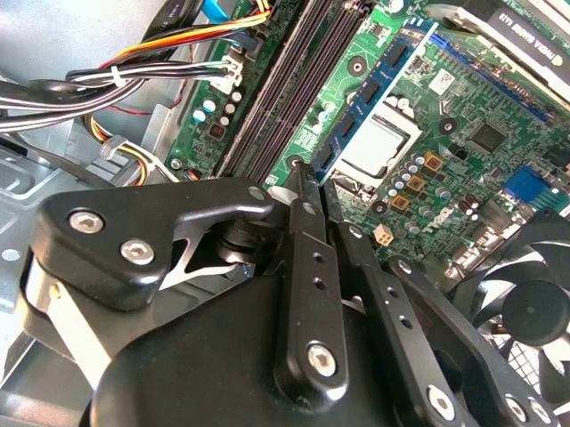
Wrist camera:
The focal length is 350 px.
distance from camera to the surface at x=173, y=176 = 24.8 cm
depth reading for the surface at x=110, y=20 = 21.8 cm
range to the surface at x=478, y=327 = 21.8 cm
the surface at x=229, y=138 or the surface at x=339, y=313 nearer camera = the surface at x=339, y=313
